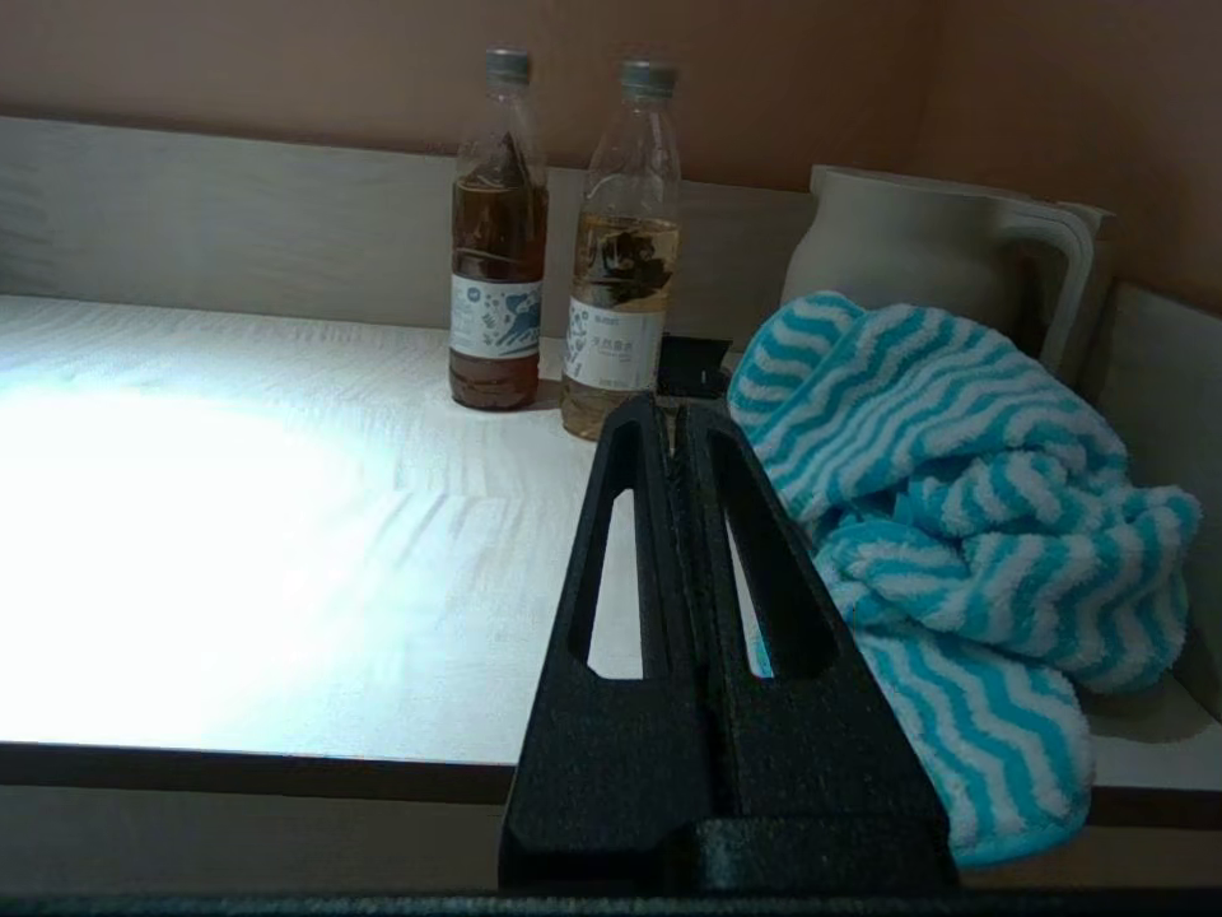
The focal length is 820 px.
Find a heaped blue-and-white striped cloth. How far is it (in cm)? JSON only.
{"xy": [996, 549], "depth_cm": 33.7}
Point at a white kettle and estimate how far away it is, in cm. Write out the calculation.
Pixel: (910, 240)
Edge pixels: (814, 219), (1101, 301)
Apparent span = sqrt((1101 - 814)**2 + (301 - 219)**2) = 298 px
Actual span ~ 16.4 cm
Depth = focal length * actual span / apparent span = 820 * 16.4 / 298 = 45.1 cm
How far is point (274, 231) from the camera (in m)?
0.71
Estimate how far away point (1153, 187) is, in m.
0.43
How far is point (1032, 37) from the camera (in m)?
0.55
